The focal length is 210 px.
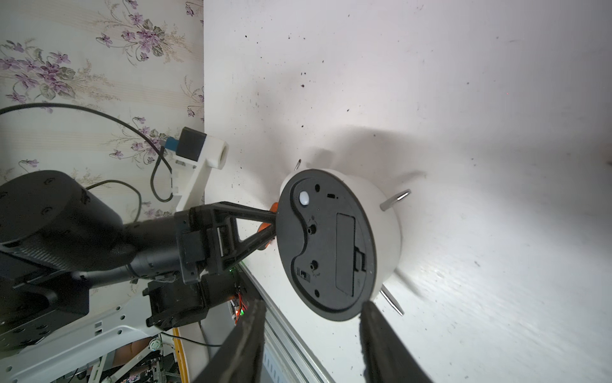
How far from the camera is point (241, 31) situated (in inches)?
14.47

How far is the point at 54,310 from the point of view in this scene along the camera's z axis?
0.191 metres

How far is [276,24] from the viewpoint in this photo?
290 millimetres

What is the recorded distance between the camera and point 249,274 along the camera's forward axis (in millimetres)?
422

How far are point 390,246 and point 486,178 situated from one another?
73mm

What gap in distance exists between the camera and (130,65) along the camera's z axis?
497 millimetres

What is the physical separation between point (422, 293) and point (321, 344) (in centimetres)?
16.4

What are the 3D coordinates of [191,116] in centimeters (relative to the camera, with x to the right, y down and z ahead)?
(-32.9, -19.3, 60.2)

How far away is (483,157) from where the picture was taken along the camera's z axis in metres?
0.136

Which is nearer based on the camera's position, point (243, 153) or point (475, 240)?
point (475, 240)

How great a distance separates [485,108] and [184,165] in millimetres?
259

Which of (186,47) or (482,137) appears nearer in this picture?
(482,137)

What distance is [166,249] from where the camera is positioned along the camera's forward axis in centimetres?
21.2

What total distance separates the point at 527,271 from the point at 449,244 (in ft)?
0.130

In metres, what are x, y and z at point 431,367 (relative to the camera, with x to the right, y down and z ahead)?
(0.098, 0.131, 0.170)

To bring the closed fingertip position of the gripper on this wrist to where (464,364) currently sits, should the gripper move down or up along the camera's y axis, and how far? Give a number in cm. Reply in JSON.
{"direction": "down", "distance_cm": 6.5}

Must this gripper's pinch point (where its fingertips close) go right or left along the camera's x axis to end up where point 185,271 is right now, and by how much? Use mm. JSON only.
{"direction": "left", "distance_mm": 112}

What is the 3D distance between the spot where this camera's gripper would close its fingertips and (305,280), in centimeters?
10.7

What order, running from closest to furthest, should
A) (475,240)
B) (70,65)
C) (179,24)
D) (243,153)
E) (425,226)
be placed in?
(475,240) → (425,226) → (243,153) → (70,65) → (179,24)

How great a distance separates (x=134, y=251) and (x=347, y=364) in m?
0.249

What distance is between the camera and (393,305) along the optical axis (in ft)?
0.625

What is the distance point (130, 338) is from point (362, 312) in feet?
1.402

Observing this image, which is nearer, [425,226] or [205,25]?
[425,226]

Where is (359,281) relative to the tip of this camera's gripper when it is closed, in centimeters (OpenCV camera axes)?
(3.5, 0.9, 5.5)

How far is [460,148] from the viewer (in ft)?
0.472

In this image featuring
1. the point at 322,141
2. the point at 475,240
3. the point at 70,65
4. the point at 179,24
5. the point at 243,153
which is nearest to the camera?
the point at 475,240

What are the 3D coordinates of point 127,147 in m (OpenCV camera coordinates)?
(-0.450, -0.100, 0.534)
